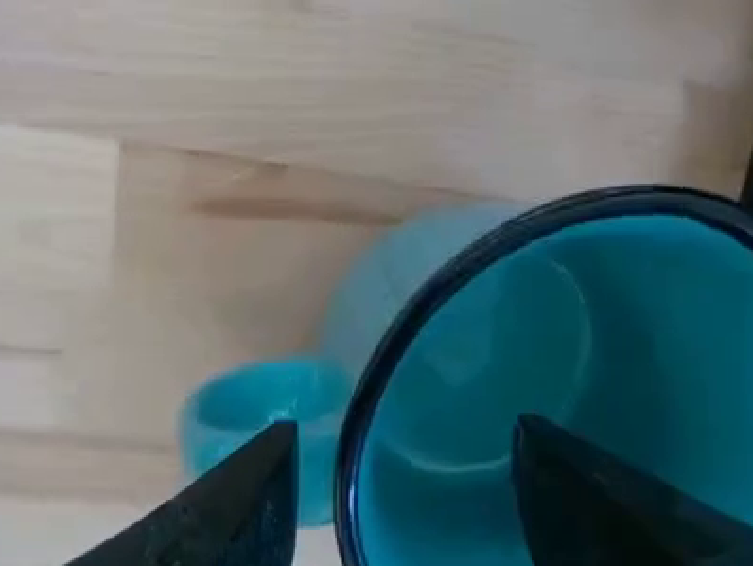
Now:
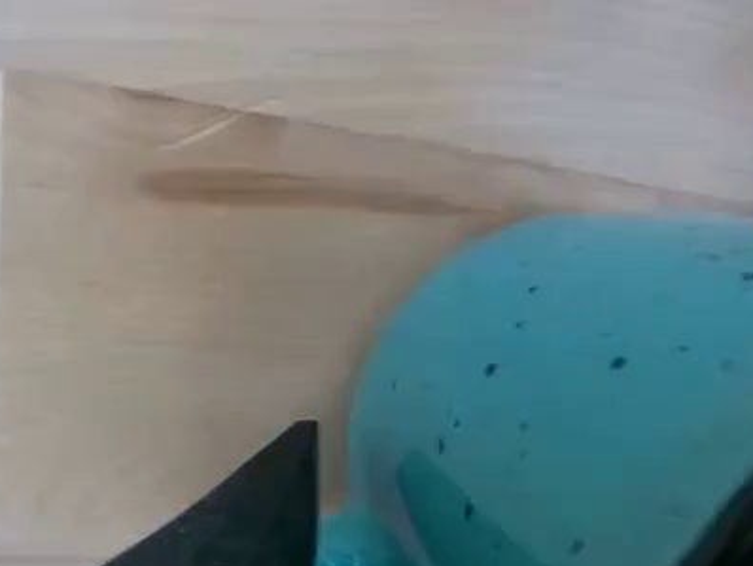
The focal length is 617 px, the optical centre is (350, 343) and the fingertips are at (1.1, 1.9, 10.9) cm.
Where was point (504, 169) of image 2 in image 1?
[427, 192]
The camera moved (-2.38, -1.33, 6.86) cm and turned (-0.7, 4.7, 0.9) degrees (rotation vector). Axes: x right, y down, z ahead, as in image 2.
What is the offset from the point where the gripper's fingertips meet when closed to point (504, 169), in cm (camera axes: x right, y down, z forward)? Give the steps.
Match in image 1: (427, 192)
Lens distortion: small
Corrected for the turn = (427, 192) rotated by (0.7, -4.7, -0.9) degrees = (374, 184)
Shift in x = 374 - 504 = -130 px
Pixels from centre = 374 - 350 = 24 px
Depth = (focal length * move right - pixels from centre * move ahead) / shift = (617 * (-2.38) - 24 * 6.86) / (-130) = (-1468.46 - 164.64) / (-130) = -1633.1 / (-130) = 12.6 cm
Right of the camera = (x - centre x) * depth / focal length = (504 - 350) * 12.6 / 617 = 3.1 cm
Down from the camera = (y - centre y) * depth / focal length = (169 - 343) * 12.6 / 617 = -3.6 cm
Offset = (right, down, depth) - fingertips = (3.1, -3.6, 12.6) - (1.1, 1.9, 10.9) = (2.0, -5.5, 1.7) cm
Would closing now pinch that exact spot? no
